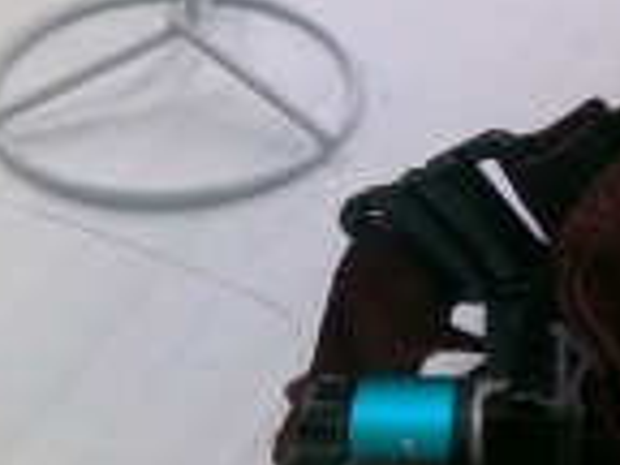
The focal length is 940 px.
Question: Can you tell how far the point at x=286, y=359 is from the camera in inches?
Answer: 11.2 inches

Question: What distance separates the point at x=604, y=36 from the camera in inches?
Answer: 16.1 inches

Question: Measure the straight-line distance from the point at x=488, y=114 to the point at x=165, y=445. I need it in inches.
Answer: 7.2 inches

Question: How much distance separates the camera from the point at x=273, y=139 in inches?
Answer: 14.2 inches

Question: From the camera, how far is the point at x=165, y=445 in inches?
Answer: 10.5 inches

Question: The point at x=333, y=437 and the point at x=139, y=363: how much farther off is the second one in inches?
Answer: 8.0 inches

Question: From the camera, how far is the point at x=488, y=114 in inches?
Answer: 14.5 inches

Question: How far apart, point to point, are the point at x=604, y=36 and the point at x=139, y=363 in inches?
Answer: 9.8 inches

